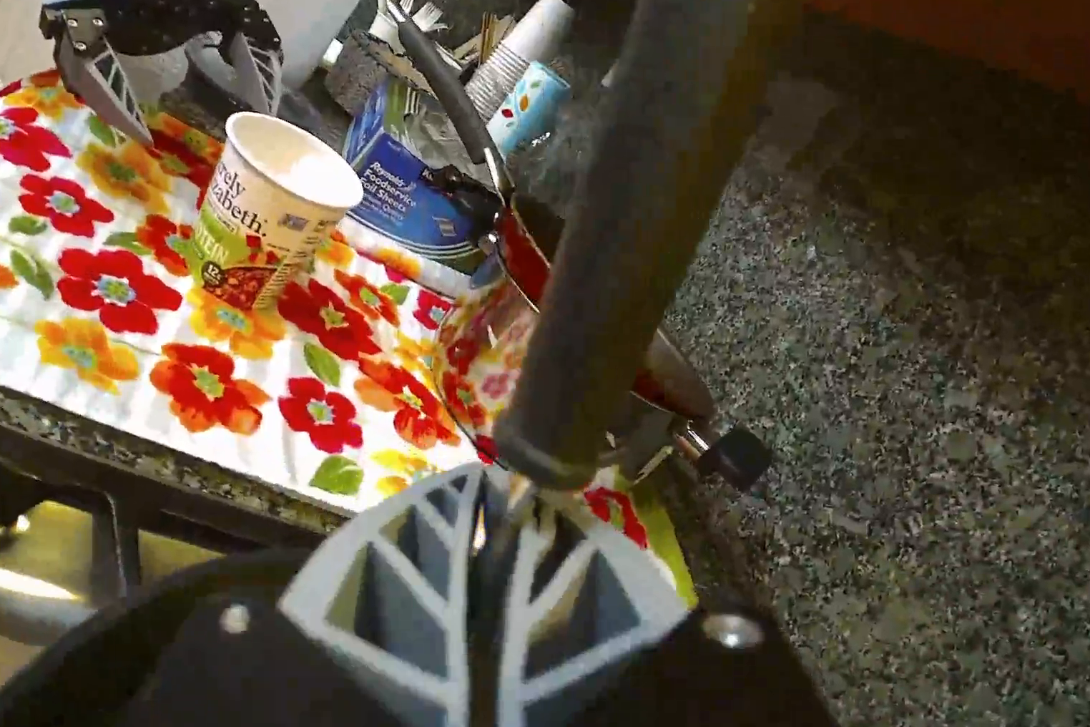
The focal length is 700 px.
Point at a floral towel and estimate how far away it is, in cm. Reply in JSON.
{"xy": [25, 257], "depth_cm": 33.3}
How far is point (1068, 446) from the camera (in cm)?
38.3
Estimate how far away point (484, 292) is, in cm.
47.8
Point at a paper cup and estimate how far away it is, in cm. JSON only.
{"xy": [280, 188], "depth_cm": 37.8}
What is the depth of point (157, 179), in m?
0.478
